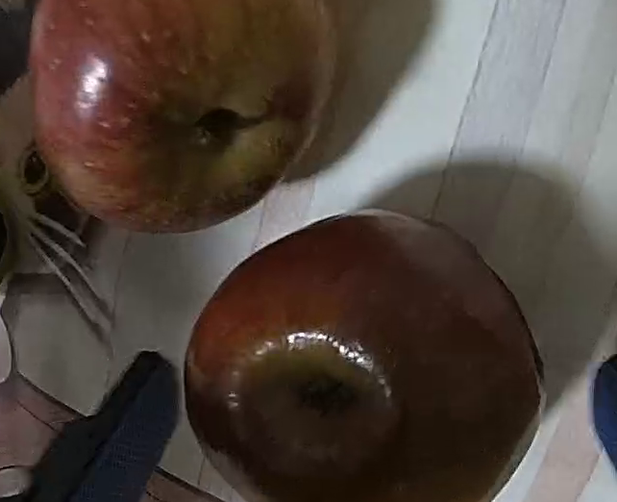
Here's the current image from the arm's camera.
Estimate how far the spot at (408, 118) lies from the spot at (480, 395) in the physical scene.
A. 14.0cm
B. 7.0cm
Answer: B
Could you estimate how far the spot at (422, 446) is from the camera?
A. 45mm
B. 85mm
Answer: B
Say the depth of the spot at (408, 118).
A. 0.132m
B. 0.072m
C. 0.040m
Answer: A
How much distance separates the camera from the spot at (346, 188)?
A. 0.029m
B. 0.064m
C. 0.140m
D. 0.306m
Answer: C
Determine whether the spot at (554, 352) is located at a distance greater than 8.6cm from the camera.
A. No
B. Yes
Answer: B
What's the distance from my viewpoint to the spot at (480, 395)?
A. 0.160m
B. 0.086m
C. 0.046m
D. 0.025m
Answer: B
